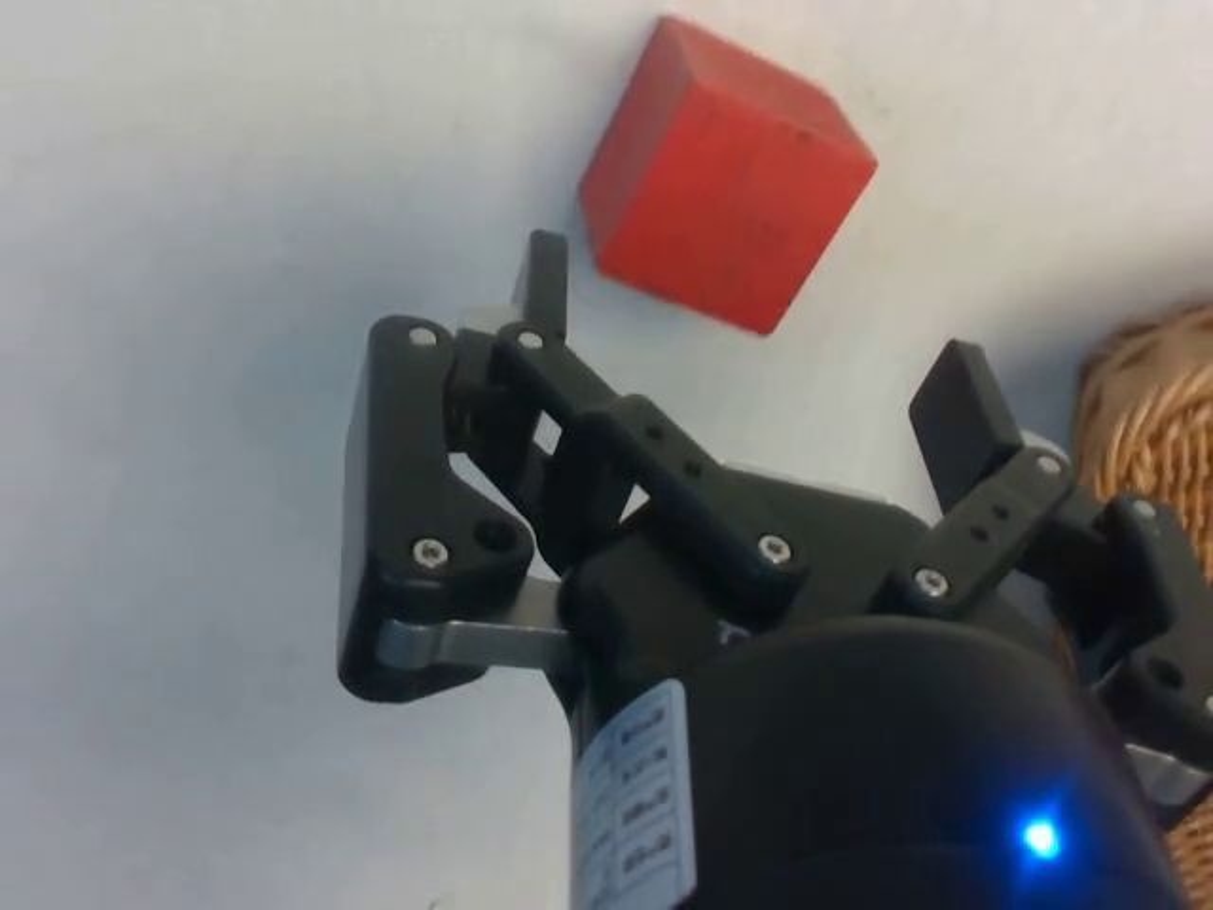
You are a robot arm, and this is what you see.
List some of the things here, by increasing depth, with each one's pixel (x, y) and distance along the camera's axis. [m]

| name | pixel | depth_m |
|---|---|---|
| red cube | [719, 179] | 0.254 |
| brown wicker basket | [1143, 423] | 0.293 |

